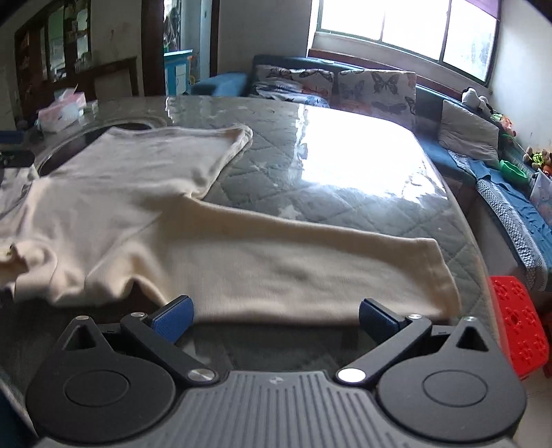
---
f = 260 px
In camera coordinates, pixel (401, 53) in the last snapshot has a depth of 73.1in.
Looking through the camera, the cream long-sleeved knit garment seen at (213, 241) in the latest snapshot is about 8.0in away.
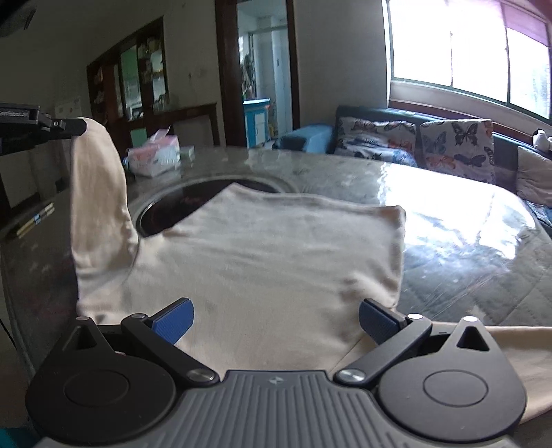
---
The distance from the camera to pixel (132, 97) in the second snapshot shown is 133.8in.
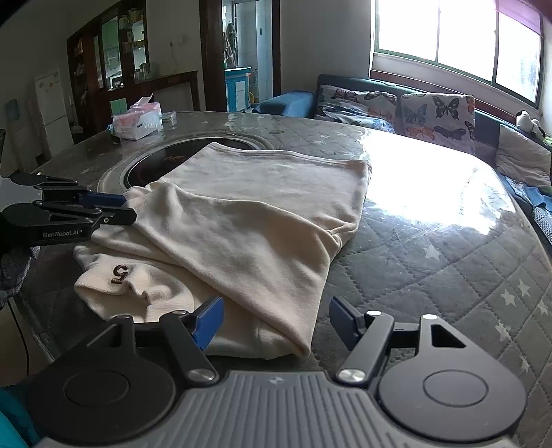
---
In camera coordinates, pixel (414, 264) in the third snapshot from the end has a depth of 7.9in.
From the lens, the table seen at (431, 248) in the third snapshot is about 9.3in away.
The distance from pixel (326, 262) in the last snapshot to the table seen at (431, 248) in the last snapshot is 5.1in.
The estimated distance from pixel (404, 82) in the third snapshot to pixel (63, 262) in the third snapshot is 102.7in.
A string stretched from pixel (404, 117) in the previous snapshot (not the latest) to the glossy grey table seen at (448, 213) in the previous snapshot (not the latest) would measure 68.0in.
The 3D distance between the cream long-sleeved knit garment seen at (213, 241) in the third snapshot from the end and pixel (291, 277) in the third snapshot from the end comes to 2.8in.
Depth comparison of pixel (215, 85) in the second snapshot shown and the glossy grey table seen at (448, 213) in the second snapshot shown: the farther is pixel (215, 85) in the second snapshot shown.
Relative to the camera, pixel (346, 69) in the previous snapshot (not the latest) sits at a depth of 67.8in.
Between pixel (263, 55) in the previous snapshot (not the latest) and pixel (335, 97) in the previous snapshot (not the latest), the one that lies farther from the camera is pixel (263, 55) in the previous snapshot (not the latest).
